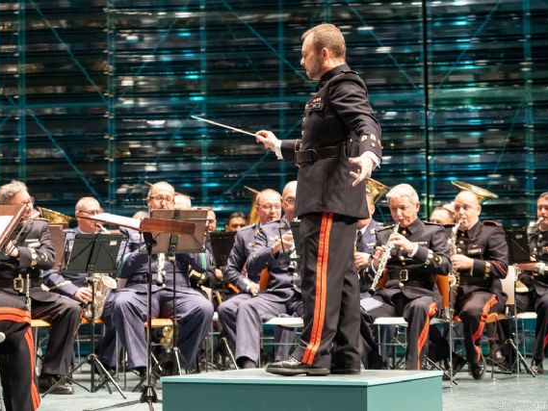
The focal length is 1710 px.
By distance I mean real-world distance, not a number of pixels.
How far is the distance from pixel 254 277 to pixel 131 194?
5.16 metres

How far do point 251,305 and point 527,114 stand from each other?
6.40m

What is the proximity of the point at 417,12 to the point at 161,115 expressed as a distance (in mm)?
3005

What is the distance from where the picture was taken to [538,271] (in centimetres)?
1409

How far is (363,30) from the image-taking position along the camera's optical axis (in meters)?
18.1

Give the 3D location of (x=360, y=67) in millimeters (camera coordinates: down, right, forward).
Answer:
(-1451, 913, 18065)

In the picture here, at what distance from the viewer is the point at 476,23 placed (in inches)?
707

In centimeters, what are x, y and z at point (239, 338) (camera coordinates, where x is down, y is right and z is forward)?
(93, -24, 1197)

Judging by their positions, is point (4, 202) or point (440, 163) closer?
point (4, 202)

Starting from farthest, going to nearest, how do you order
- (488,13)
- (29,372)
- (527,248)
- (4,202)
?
(488,13) → (527,248) → (4,202) → (29,372)

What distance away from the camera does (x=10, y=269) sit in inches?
466

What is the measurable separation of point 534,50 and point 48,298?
23.6ft

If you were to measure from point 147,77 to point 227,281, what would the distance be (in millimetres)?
5613

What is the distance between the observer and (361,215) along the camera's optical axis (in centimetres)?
735

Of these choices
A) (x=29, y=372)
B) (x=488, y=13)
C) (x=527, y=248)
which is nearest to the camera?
(x=29, y=372)

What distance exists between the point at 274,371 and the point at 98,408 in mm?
3161

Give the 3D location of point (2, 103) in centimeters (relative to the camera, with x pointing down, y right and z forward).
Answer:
(-112, -297, 1875)

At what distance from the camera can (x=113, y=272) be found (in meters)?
13.5

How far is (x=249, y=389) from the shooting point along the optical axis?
7.00 meters

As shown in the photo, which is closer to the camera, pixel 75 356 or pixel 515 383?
pixel 515 383

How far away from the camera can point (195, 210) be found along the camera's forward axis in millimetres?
11835

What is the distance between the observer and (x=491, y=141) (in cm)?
1791

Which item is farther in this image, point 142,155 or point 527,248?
point 142,155
